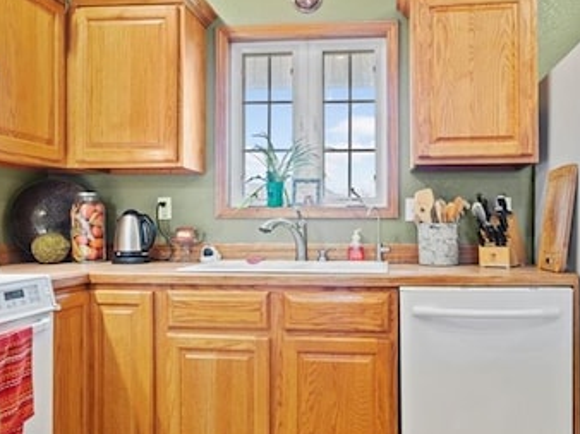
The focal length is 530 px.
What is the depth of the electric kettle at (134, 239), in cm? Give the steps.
Endpoints: (132, 209), (132, 262)
Real size ≈ 25.0 cm
Size in the image = 262 - 209 = 53 px
Distance = focal length × real size / size in the image = 530 × 25.0 / 53 = 250.0 cm
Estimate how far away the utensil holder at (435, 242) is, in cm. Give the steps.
Endpoints: (438, 223), (438, 266)
Real size ≈ 19.5 cm
Size in the image = 266 - 223 = 43 px
Distance = focal length × real size / size in the image = 530 × 19.5 / 43 = 240.3 cm
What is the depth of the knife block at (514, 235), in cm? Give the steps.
Endpoints: (510, 213), (510, 267)
Real size ≈ 22.9 cm
Size in the image = 267 - 213 = 54 px
Distance = focal length × real size / size in the image = 530 × 22.9 / 54 = 224.8 cm
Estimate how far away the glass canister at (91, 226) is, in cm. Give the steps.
Endpoints: (87, 191), (89, 261)
Real size ≈ 33.5 cm
Size in the image = √((89 - 87)² + (261 - 191)²) = 70 px
Distance = focal length × real size / size in the image = 530 × 33.5 / 70 = 253.6 cm
